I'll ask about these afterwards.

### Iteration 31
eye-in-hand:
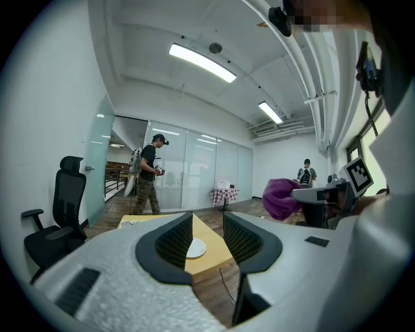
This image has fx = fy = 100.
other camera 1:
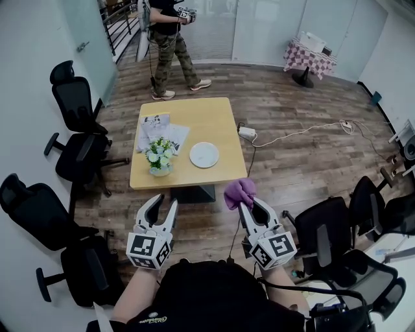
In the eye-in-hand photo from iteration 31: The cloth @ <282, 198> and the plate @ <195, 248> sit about 0.48 m from each other.
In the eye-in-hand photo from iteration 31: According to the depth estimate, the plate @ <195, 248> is 0.41 m from the camera.

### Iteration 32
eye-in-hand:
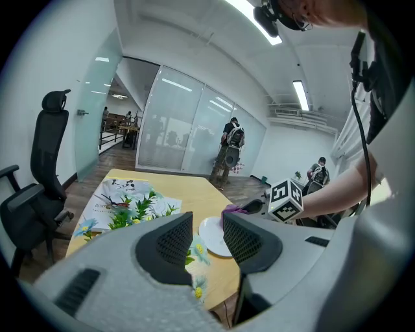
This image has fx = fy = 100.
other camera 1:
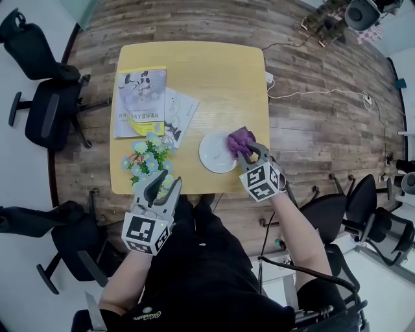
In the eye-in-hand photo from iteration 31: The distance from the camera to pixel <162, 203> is 2.29 m.
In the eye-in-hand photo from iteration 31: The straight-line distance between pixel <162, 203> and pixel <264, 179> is 3.91 m.
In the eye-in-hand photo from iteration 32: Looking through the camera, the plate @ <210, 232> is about 0.28 m away.
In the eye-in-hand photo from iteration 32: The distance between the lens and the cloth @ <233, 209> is 0.31 m.
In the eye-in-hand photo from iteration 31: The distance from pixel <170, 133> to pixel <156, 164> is 0.91 m.
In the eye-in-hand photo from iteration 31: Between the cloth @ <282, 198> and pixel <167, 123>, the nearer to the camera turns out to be the cloth @ <282, 198>.
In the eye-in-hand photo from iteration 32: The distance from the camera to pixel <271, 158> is 3.63 m.
